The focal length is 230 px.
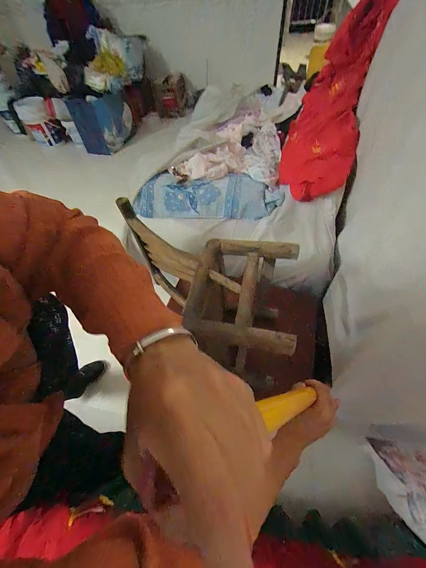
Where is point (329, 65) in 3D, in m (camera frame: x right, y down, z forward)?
(0.492, -0.921, 0.975)

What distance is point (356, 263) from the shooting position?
834 mm

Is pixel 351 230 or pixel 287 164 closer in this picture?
pixel 351 230

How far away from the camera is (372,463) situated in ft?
2.458

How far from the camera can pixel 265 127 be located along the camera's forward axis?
1417 mm

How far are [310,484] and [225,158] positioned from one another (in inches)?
53.69

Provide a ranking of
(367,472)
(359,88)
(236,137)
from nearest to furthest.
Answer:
(367,472)
(359,88)
(236,137)

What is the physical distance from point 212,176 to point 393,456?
1.061 m

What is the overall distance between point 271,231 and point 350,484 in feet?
2.983

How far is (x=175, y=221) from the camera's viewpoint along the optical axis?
3.218 ft

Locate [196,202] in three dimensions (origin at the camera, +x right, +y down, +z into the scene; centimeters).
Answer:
(-6.8, -33.6, 95.5)

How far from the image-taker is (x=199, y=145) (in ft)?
3.778

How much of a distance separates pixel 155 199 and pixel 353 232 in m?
0.782

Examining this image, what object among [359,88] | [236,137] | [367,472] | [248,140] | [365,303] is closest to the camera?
[365,303]

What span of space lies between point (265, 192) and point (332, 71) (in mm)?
560

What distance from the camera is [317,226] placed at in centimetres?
88.8

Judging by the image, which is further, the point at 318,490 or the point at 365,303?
the point at 318,490

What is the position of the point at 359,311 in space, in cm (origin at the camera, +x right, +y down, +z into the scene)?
(40.4, 7.6, 63.5)

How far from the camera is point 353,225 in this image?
848 millimetres

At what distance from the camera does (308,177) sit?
86.4 centimetres

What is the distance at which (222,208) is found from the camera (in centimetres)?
93.0

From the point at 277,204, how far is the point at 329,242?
0.248 meters

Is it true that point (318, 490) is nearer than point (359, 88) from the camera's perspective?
Yes
